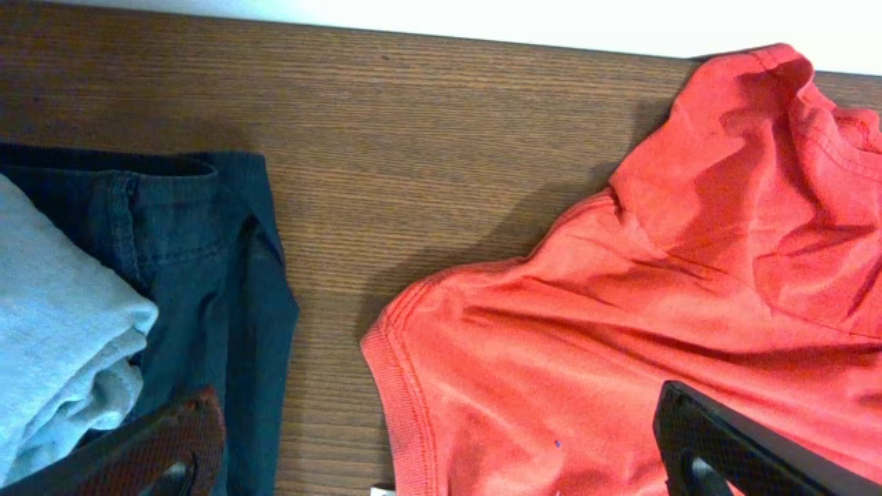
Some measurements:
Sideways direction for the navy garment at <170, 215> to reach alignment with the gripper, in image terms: right.
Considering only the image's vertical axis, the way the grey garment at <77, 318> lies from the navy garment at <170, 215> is down.
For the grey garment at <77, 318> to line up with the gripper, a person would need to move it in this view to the right.
